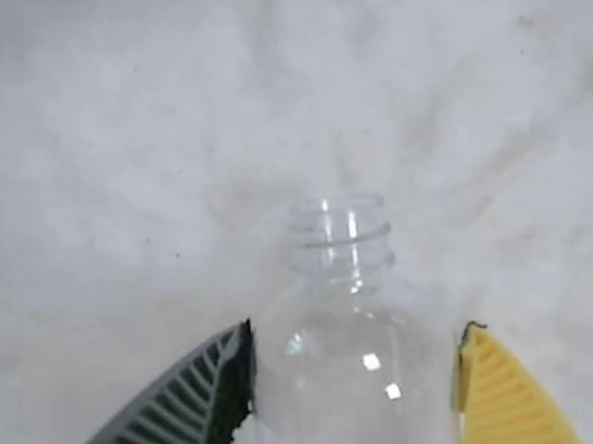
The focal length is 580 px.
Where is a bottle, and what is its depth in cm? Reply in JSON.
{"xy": [357, 433], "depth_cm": 13.6}
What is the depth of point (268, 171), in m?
0.132
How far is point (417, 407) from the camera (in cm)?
13.4
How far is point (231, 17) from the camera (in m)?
0.126
